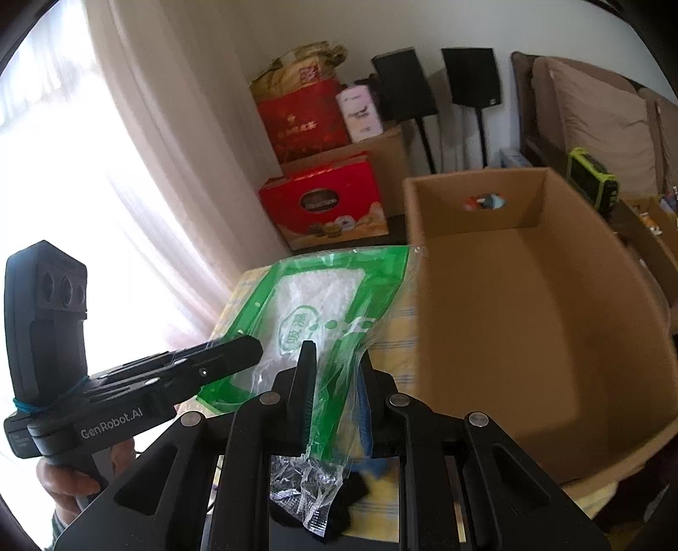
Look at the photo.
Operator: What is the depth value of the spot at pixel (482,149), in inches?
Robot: Estimated at 30.7 inches.
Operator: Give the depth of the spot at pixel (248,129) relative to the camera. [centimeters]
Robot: Looks like 62.5 centimeters.
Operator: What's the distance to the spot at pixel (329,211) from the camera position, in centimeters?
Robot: Depth: 72.2 centimeters.
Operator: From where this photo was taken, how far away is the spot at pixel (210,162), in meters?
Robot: That's 0.488 meters.
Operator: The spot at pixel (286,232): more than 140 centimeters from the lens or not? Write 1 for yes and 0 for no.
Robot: 0
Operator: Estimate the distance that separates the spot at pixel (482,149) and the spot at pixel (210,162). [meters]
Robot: About 0.920 meters.
